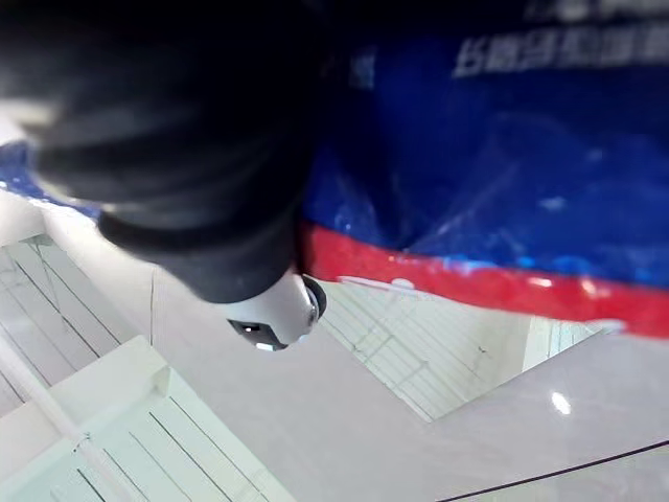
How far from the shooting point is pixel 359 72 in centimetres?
7.2

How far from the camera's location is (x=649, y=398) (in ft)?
1.433

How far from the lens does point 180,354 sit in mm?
1098

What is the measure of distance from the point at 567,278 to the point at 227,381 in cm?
106.7

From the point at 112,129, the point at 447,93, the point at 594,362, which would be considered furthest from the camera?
the point at 594,362

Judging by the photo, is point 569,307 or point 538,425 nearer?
point 569,307

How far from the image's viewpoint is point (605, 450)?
0.487 m

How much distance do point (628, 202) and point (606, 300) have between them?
0.021 m

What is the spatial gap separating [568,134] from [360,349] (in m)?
0.685

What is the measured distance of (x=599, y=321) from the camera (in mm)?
67

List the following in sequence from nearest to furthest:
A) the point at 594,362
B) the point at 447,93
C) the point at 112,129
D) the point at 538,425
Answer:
the point at 112,129
the point at 447,93
the point at 594,362
the point at 538,425

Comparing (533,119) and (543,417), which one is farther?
(543,417)

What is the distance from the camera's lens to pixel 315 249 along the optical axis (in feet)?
0.296

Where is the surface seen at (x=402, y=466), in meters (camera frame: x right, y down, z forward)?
(0.179, 0.483, 0.745)

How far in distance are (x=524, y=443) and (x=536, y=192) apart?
2.199 ft

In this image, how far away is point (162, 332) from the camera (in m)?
1.109

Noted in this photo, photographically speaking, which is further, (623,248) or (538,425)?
(538,425)

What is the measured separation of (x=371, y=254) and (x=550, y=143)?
1.80 inches

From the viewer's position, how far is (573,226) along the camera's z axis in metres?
0.068

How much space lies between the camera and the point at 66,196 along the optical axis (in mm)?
67

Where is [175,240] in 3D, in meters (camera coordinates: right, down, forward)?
(-0.032, -0.004, 0.068)

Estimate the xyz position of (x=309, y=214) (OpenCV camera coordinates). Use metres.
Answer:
(-0.004, -0.012, 0.085)

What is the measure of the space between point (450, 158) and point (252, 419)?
1.099m
